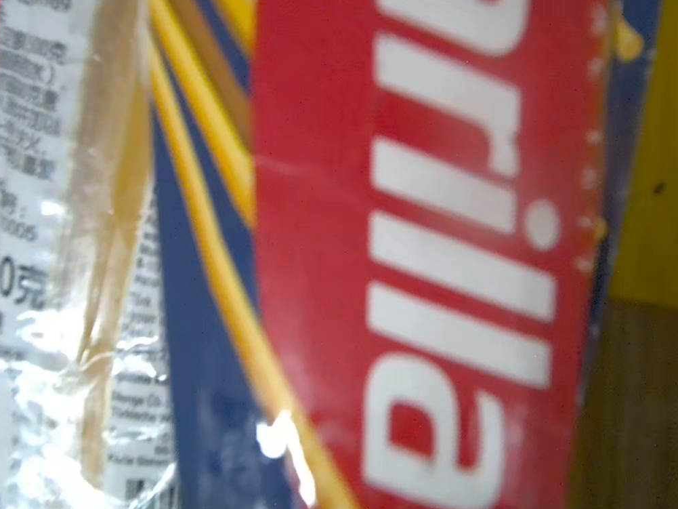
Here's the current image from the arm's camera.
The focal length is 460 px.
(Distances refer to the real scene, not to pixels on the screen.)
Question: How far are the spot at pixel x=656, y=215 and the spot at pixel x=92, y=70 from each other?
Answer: The distance is about 106 mm.

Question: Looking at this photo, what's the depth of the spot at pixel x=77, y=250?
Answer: Looks like 94 mm.

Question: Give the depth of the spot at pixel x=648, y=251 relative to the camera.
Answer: Estimated at 78 mm.

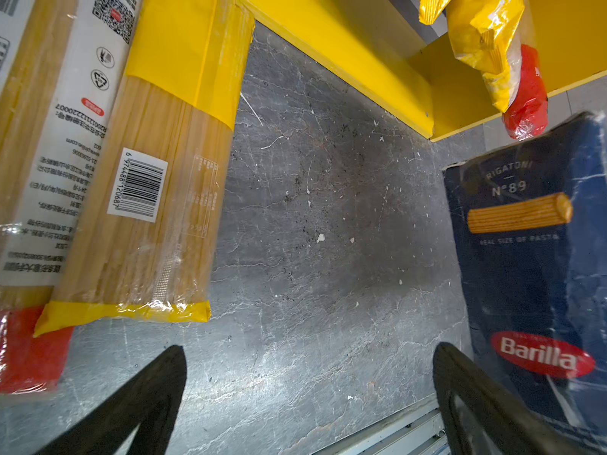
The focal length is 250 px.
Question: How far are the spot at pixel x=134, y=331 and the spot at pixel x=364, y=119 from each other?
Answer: The distance is about 348 mm.

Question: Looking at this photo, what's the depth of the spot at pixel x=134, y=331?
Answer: Looks like 177 mm.

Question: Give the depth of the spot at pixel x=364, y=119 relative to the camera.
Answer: Estimated at 364 mm.

